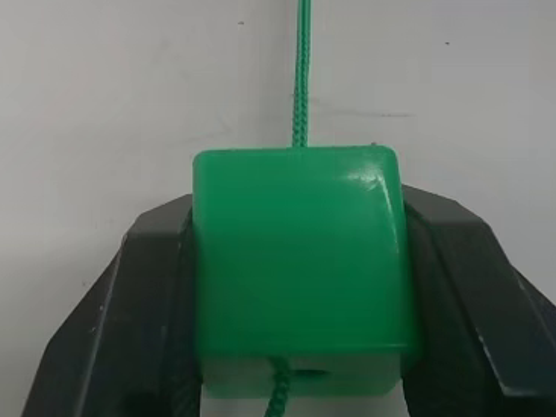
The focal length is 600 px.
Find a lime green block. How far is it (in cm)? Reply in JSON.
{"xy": [300, 228], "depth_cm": 7.8}
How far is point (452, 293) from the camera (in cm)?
6.5
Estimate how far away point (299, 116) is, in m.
0.11
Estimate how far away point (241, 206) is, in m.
0.08
